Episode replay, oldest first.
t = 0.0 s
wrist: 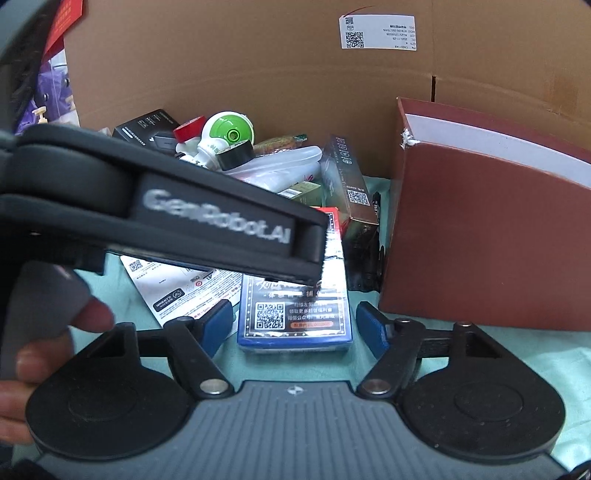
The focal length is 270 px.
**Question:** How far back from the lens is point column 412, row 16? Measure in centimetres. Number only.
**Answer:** 19.0

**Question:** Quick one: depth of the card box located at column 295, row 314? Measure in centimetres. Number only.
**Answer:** 14.0

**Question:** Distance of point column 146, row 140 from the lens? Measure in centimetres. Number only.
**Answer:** 30.5

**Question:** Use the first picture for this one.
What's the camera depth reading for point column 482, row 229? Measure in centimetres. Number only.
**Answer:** 11.0

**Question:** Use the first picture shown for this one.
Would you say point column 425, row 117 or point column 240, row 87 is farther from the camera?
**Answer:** point column 240, row 87

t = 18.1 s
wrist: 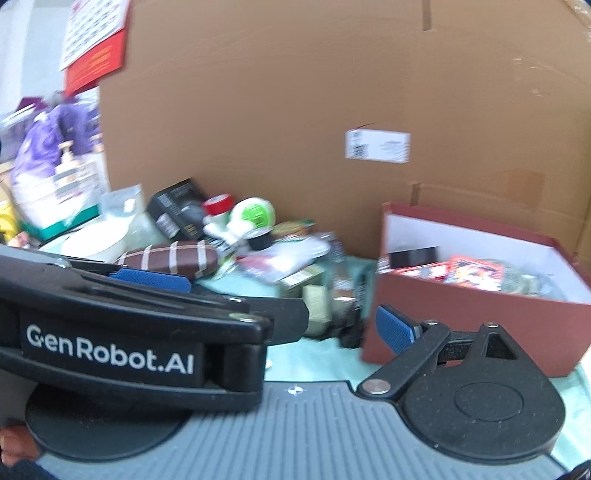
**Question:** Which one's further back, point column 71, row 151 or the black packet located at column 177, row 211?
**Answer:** point column 71, row 151

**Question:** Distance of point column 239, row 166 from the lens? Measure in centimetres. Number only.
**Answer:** 42.5

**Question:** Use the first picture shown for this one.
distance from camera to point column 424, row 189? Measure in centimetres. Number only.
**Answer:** 11.0

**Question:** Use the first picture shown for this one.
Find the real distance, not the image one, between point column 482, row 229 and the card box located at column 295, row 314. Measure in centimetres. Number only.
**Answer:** 10.3

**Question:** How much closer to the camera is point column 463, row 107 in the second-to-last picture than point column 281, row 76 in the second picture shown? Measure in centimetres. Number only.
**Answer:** 10.6

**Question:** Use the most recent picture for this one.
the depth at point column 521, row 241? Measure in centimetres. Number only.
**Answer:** 30.6

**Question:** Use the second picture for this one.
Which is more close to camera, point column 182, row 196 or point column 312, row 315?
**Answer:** point column 312, row 315

